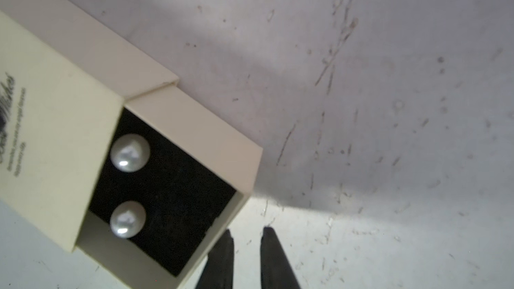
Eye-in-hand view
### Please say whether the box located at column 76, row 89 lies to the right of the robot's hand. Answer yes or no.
no

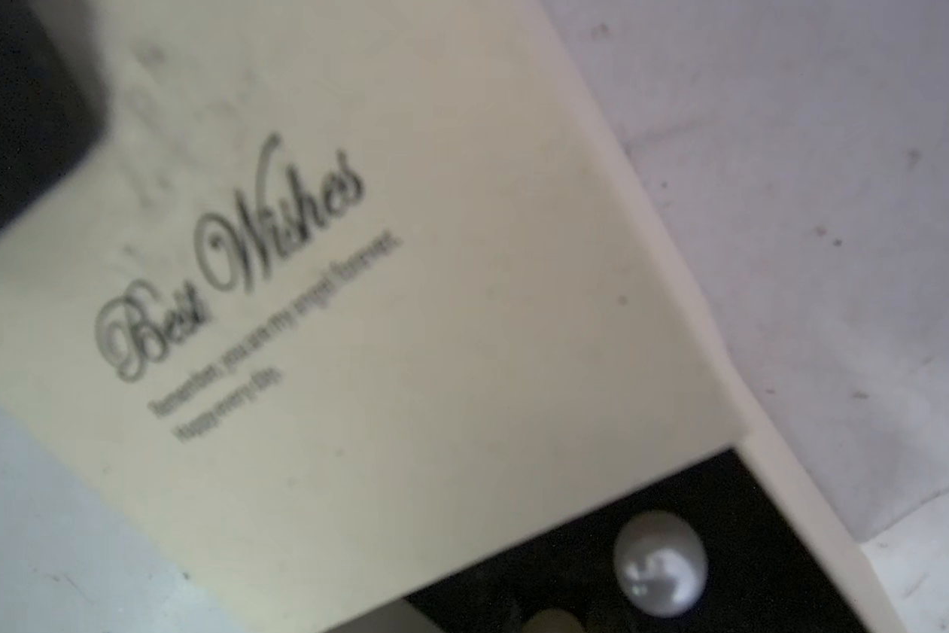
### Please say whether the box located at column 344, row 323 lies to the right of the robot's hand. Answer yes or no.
no

